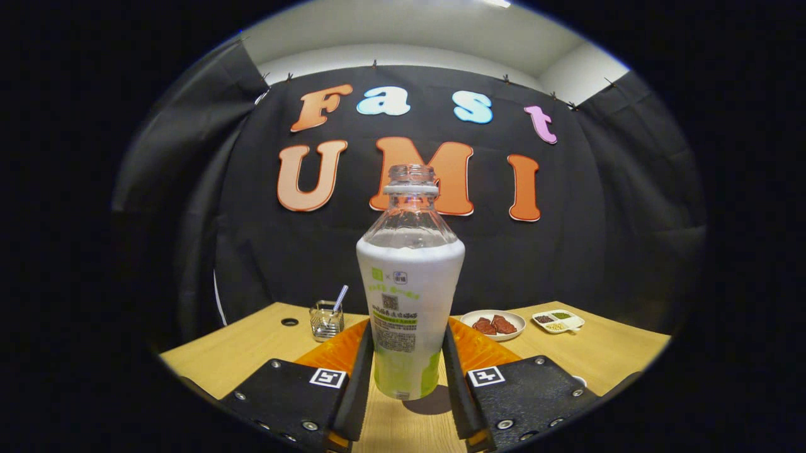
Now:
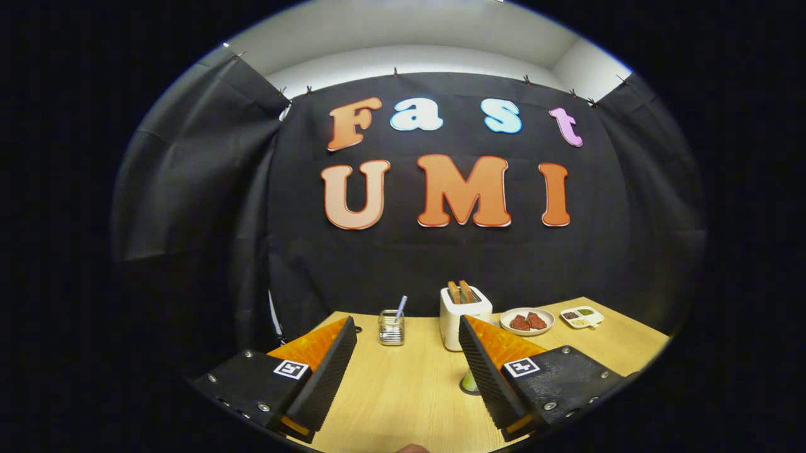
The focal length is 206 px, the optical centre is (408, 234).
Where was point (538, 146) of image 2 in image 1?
[508, 138]
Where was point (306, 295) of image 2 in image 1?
[251, 283]
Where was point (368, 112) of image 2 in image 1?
[337, 97]
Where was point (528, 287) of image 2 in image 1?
[491, 287]
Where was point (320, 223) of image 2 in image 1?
[271, 204]
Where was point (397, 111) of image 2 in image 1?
[366, 97]
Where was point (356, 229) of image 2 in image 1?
[304, 211]
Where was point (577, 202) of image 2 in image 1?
[548, 197]
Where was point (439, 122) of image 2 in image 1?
[406, 108]
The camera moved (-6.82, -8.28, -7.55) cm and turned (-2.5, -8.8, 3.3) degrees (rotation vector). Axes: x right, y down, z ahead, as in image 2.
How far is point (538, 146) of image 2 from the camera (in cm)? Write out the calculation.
Same point in image 1: (508, 138)
Lens distortion: too large to triangulate
Depth by eye ≈ 71.1 cm
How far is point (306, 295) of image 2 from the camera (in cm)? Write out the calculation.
Same point in image 1: (251, 283)
Lens distortion: too large to triangulate
Depth by eye ≈ 80.3 cm
